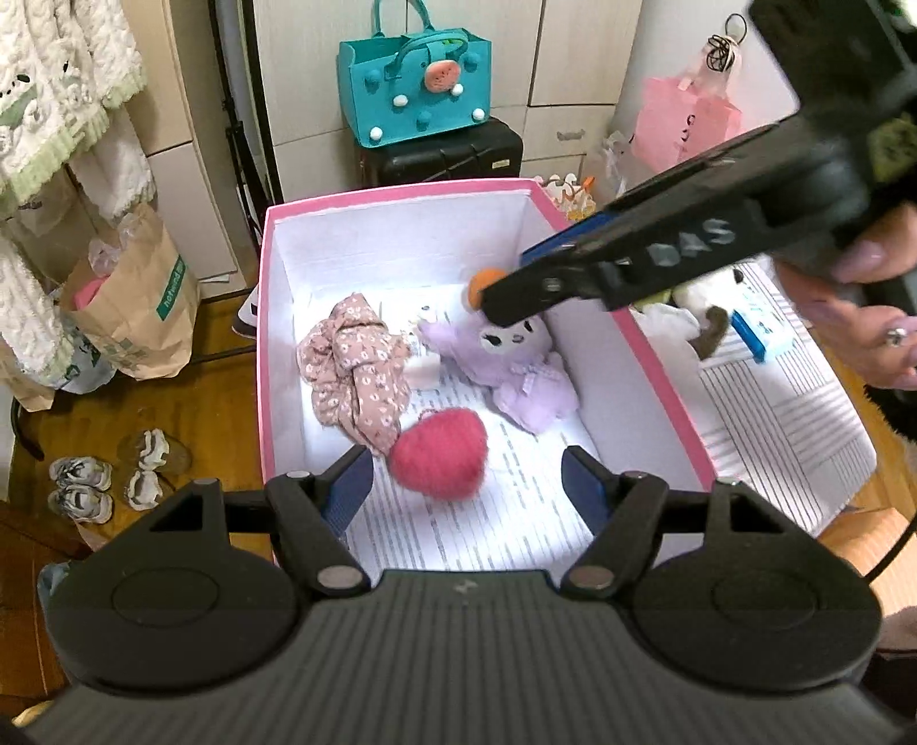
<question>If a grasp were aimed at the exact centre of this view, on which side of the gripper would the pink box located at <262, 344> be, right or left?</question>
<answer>left</answer>
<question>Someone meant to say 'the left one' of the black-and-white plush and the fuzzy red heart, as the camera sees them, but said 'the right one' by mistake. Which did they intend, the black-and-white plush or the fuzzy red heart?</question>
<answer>the fuzzy red heart</answer>
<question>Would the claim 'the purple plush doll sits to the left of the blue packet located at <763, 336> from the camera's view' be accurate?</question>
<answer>yes</answer>
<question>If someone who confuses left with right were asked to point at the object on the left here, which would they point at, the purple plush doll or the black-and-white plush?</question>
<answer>the black-and-white plush</answer>
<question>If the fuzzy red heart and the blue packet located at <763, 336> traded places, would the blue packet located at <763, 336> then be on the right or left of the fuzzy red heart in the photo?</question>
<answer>left</answer>
